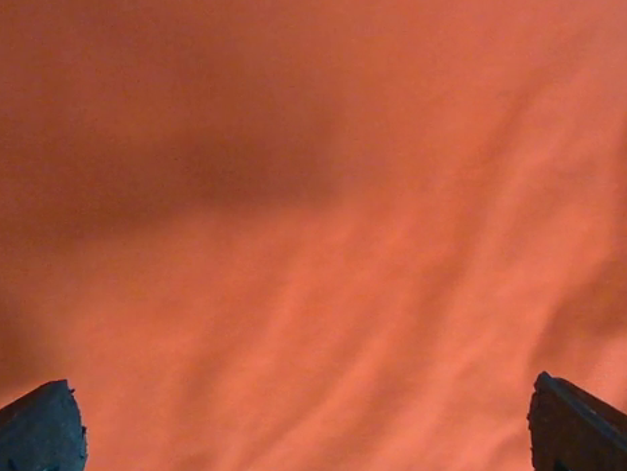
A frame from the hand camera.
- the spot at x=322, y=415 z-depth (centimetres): 14.7
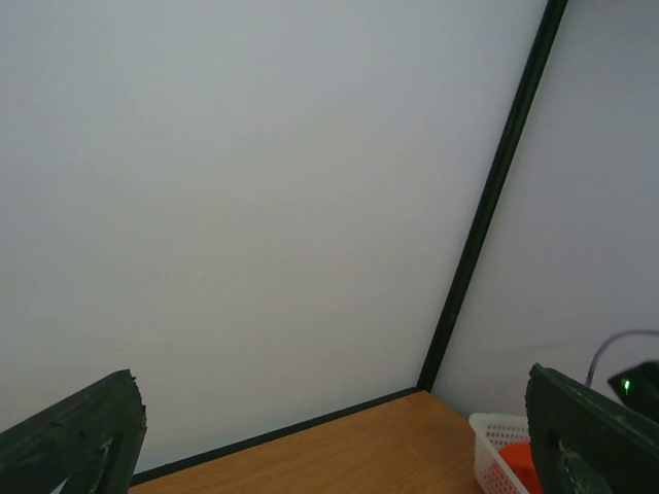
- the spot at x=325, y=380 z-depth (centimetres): 77.7
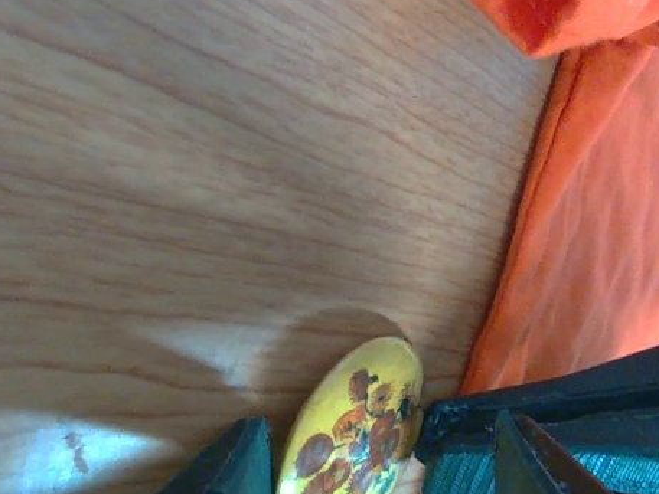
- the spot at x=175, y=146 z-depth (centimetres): 7.7
